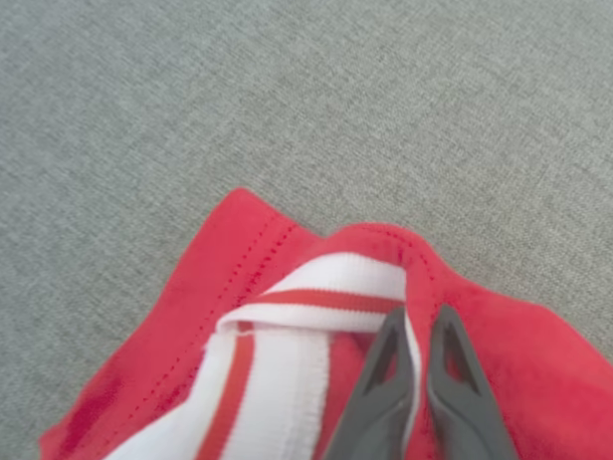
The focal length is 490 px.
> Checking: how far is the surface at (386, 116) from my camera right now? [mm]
The depth is 161 mm.
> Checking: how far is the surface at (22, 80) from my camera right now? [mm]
The depth is 178 mm.
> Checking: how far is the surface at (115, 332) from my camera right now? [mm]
The depth is 144 mm.
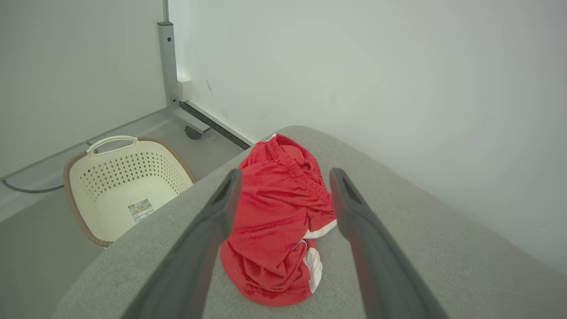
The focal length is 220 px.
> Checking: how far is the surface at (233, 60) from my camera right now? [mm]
The depth is 694 mm.
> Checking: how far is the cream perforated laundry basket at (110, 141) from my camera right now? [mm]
The depth is 562 mm.
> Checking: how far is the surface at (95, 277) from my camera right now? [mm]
The depth is 218 mm.
